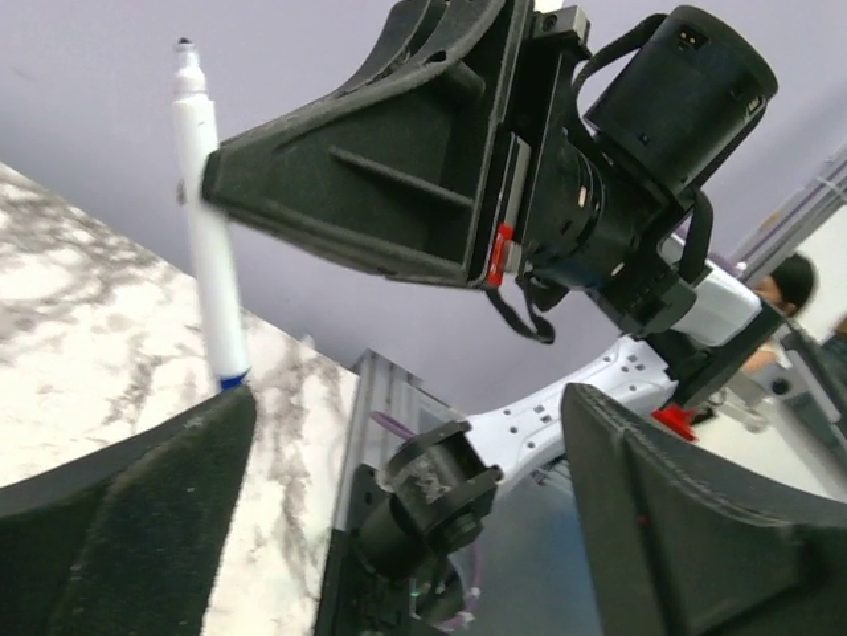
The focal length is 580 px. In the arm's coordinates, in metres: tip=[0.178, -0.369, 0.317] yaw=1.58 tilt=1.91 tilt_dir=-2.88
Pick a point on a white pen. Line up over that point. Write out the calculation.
White pen: at (193, 106)
Going straight down, the gripper lands: below the picture
Offset right in the picture ~ -0.079 m
Offset up in the picture ~ 0.010 m
Picture right, in the arm's axes = (cos(yaw), sin(yaw)) = (cos(1.58), sin(1.58)) = (-0.009, 1.000)
Picture up, in the arm's axes = (-sin(yaw), cos(yaw)) = (-1.000, -0.009)
Move = offset right * picture right + offset up * picture up = -0.079 * (-0.009, 1.000) + 0.010 * (-1.000, -0.009) = (-0.009, -0.079) m
Goal = tip + move = (0.178, -0.369) + (-0.009, -0.079) = (0.169, -0.448) m
Length of the move = sqrt((-0.009)**2 + (-0.079)**2) = 0.080 m
Lined up to begin with (within 0.02 m)? 0.080 >= 0.02, so no
